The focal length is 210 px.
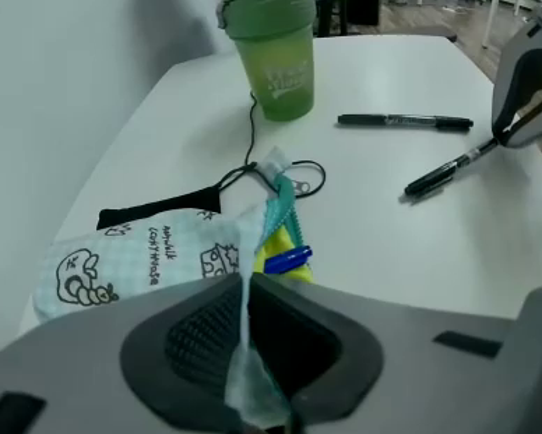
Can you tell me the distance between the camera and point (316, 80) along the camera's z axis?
251 millimetres

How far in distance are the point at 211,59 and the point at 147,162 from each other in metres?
0.296

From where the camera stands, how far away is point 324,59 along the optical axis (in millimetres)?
272

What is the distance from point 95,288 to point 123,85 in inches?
18.33

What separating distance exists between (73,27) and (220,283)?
1.667 ft

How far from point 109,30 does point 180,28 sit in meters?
0.315

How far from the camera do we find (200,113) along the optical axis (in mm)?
268

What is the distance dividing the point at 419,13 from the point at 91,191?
3.987 meters

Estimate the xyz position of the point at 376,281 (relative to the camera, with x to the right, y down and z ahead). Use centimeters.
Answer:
(7.2, 4.6, 14.2)

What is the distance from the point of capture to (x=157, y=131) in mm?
271

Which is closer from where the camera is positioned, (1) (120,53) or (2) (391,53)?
(2) (391,53)

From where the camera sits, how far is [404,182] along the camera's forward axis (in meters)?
0.167

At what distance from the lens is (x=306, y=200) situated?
17.8 centimetres

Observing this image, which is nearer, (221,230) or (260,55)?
(221,230)

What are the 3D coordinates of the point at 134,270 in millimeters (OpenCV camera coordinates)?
(-79, 35, 112)

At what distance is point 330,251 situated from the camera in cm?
15.7

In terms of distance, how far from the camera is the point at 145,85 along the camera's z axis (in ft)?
1.328

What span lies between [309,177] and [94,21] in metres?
0.522

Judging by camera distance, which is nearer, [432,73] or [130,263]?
[130,263]

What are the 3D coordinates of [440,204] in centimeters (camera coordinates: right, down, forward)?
(13.8, -0.4, 15.2)

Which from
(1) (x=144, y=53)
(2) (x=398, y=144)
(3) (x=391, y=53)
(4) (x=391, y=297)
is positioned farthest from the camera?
(1) (x=144, y=53)

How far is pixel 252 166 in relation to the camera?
0.201m

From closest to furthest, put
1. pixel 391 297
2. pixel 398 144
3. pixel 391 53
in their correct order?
pixel 391 297
pixel 398 144
pixel 391 53
